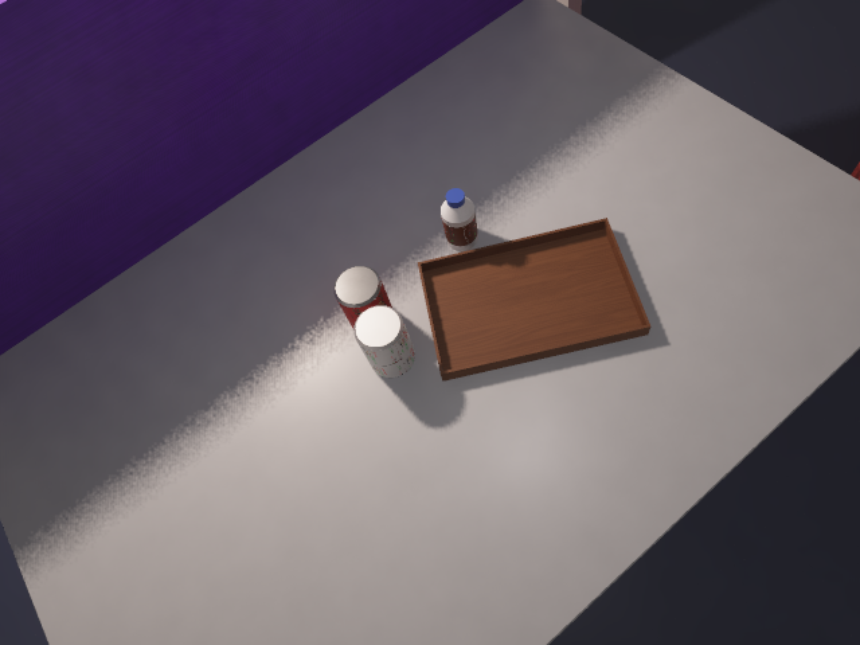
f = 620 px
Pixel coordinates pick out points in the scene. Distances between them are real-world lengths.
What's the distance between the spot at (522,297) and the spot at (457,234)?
about 15 cm
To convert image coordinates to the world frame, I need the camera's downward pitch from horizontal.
about 61°
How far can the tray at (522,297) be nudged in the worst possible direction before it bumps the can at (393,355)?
about 3 cm
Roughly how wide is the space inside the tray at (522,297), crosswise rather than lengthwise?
about 20 cm
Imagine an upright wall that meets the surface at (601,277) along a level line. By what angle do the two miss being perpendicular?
about 0°
